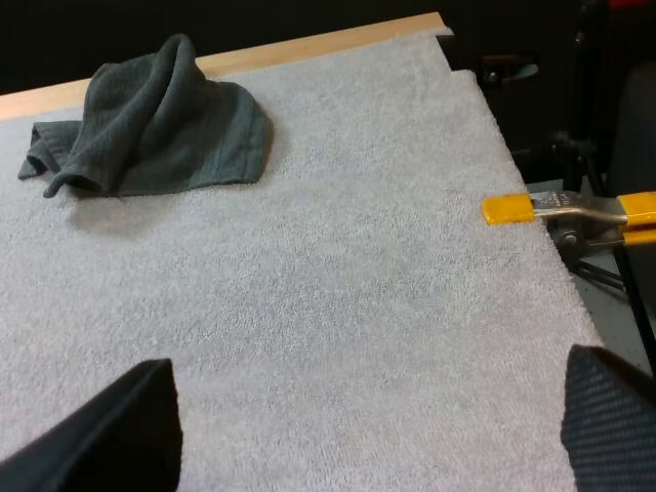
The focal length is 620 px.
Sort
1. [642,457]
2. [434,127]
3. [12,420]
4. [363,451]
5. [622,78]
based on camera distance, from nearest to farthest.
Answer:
1. [642,457]
2. [363,451]
3. [12,420]
4. [434,127]
5. [622,78]

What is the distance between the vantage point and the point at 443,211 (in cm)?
46.8

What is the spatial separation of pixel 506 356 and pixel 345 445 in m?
0.109

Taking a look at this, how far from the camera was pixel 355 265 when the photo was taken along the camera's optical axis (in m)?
0.442

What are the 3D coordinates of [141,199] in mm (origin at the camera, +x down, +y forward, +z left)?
(-48, 535, 165)

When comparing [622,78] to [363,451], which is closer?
[363,451]

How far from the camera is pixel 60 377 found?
41.1 cm

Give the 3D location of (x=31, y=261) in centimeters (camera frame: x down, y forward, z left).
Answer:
(0.5, 49.9, 24.1)

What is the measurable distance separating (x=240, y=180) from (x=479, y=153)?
0.199 meters

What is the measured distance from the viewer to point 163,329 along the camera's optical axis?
42.7 cm

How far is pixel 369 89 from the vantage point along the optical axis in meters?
0.603

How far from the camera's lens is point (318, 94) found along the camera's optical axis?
0.611 meters

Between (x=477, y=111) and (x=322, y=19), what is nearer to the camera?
(x=477, y=111)

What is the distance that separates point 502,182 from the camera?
18.97 inches

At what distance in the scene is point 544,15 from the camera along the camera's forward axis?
1233 millimetres

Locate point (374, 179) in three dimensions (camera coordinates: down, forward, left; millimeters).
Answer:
(-62, 507, -32)

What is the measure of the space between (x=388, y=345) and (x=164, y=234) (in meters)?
0.215

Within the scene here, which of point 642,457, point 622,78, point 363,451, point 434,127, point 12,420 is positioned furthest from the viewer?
point 622,78

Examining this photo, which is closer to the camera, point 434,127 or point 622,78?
point 434,127

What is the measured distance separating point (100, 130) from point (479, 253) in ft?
1.195

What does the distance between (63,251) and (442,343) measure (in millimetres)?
313

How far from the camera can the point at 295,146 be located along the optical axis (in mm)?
556

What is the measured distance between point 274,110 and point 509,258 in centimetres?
28.9
